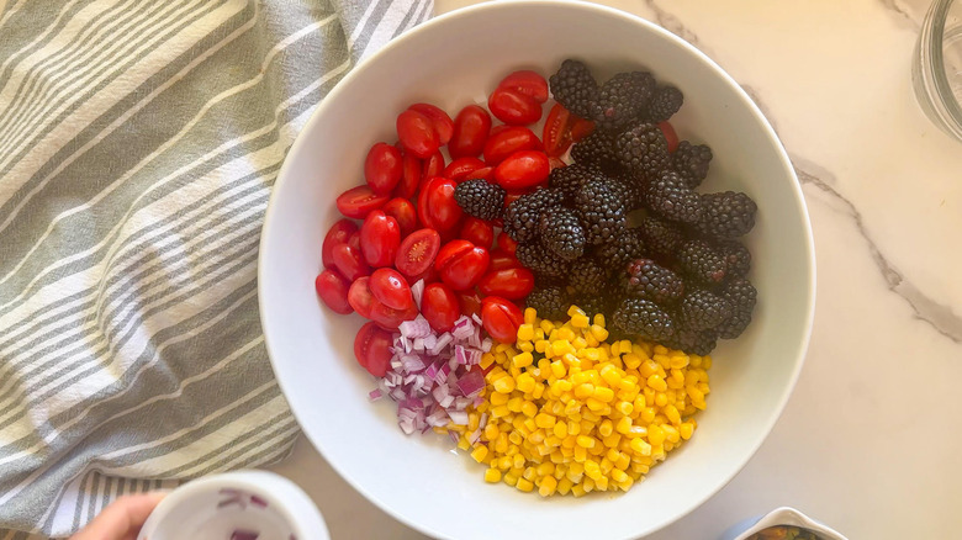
[request] For the log: distance between the dark blackberry at <651, 282> and the halved cherry tomato at <509, 143> in centimeters? Leave out the unit.
[reply] 9.0
[request] I need the length of the halved cherry tomato at <509, 143>. I need it in centimeters. Leave out the unit.
[reply] 2.4
[request] Can you estimate how long the dark blackberry at <651, 282> is in centimeters? Leave out the unit.
[reply] 2.7
